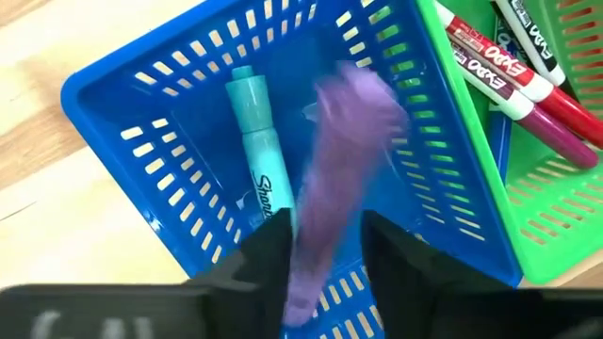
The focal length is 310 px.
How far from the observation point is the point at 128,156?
0.330 ft

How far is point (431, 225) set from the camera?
0.555 feet

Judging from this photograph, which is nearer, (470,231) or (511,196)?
(470,231)

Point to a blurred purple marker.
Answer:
(340, 179)

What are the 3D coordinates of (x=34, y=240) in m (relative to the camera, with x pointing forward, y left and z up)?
(0.149, 0.133, -0.034)

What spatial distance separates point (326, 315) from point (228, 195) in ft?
0.262

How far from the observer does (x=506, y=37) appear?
0.492ft

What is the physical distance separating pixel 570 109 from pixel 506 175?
0.043 meters

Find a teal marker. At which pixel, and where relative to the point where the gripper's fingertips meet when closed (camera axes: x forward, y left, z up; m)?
[259, 161], offset (0.030, 0.030, 0.024)

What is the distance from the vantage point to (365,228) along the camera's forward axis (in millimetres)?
99

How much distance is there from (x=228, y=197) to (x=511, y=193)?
157mm

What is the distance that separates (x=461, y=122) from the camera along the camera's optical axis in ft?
0.354

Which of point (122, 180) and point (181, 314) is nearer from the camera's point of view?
point (181, 314)

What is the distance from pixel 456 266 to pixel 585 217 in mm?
123

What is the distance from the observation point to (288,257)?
0.297 feet

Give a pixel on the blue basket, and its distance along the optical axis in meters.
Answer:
(170, 112), 0.138 meters

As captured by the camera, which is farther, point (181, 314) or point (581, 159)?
point (581, 159)

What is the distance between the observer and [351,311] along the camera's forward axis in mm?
153

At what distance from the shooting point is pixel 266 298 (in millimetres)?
61

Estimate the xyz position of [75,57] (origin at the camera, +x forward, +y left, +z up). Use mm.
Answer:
(135, 102, 51)
